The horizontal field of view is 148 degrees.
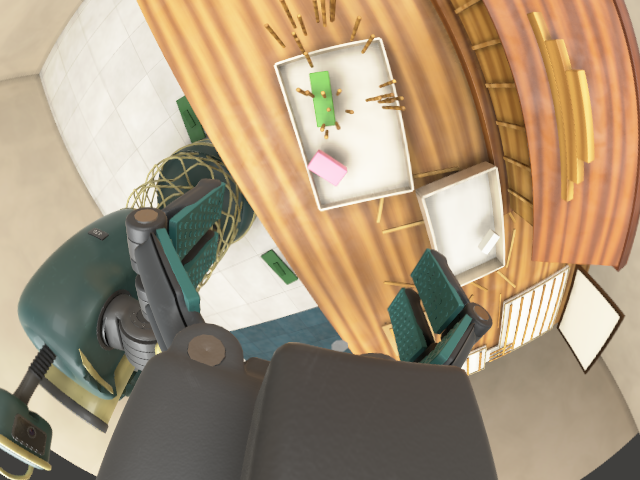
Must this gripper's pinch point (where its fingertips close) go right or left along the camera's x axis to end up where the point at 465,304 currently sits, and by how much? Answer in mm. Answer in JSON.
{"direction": "right", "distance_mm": 67}

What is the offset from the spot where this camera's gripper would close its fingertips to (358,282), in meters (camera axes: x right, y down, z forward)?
(0.095, 0.095, 0.459)

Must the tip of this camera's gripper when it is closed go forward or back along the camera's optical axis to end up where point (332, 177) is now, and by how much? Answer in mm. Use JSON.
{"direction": "forward", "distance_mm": 270}

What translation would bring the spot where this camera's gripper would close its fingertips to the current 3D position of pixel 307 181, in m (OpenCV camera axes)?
(-0.023, -0.122, 0.337)

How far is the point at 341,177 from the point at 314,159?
0.054m

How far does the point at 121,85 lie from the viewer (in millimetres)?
918

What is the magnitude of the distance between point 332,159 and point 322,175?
0.032 meters

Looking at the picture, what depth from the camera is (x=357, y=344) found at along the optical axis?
2.377ft

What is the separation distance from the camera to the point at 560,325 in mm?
672

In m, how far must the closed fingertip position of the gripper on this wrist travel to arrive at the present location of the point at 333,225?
0.386

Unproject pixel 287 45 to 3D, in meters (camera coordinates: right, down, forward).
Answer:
(-0.057, -0.341, 0.340)

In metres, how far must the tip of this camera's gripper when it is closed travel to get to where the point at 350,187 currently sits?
0.350

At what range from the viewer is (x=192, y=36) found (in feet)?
1.047

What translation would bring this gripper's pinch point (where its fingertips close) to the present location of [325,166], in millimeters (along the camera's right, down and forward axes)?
(11, -129, 261)

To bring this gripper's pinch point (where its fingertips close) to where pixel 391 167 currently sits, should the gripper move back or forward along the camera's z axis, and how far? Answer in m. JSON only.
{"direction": "forward", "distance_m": 0.301}

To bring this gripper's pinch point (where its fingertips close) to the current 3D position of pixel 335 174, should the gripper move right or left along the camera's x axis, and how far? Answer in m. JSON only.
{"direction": "right", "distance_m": 0.027}

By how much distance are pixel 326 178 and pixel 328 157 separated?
0.117ft

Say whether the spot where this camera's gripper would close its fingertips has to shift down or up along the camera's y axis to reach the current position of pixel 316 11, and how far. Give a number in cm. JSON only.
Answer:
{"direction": "up", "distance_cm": 31.7}

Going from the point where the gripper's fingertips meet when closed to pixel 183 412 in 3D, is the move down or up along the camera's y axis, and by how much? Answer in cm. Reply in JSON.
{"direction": "down", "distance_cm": 2.1}

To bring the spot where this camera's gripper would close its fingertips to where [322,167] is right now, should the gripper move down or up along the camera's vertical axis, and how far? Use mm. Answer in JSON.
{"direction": "up", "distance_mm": 128}
